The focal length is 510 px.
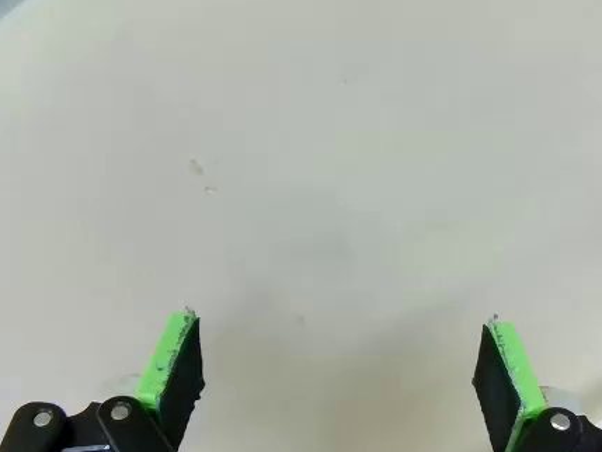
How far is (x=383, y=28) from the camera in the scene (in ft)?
0.795

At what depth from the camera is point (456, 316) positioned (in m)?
0.228

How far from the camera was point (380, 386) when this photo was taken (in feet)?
0.763

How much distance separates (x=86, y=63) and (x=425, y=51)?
192 millimetres

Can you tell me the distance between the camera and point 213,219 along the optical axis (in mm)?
252

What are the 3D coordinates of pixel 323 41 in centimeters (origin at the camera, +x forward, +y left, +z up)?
(24.7, -1.1, 9.4)

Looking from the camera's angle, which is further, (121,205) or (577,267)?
(121,205)

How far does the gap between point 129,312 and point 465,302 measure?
0.170 metres

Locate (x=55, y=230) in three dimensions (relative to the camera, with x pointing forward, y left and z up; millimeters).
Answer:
(268, 140, -4)

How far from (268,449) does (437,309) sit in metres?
0.109

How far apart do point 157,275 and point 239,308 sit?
0.047 m

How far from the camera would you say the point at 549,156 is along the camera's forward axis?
0.225 m

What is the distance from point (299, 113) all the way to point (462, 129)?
0.263 ft

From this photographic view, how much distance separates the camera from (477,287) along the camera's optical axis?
22.8 cm

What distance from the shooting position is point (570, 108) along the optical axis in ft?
0.734

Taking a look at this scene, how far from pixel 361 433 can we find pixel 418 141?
0.472ft

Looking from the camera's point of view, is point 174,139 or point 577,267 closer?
point 577,267

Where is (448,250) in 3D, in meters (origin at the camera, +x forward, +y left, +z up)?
(0.231, -0.069, -0.012)

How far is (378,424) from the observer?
23.2cm

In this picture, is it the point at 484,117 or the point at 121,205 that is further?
the point at 121,205

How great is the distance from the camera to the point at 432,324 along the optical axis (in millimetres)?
230
